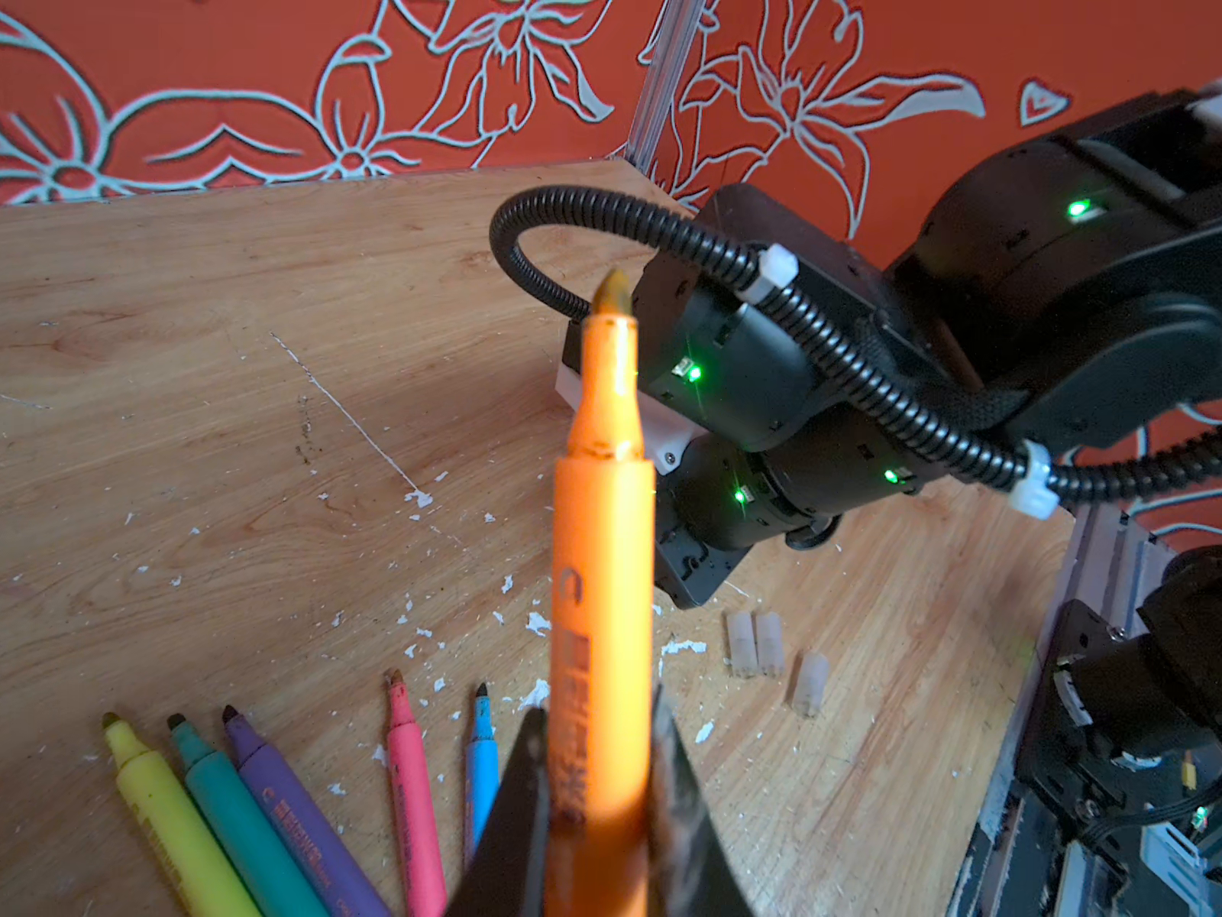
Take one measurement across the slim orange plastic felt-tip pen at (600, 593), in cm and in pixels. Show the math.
Real size: about 1.4 cm
Endpoints: (553, 593), (650, 595)
Apparent size = sqrt((650 - 553)^2 + (595 - 593)^2) = 97 px
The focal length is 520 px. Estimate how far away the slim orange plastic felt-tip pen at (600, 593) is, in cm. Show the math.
Distance = focal length * real size / apparent size = 520 * 1.4 / 97 = 7.5 cm
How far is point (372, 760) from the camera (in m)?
0.24
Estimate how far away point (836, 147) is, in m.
0.65
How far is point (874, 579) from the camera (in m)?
0.40
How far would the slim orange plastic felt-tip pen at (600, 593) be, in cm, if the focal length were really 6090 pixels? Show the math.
Distance = focal length * real size / apparent size = 6090 * 1.4 / 97 = 87.9 cm
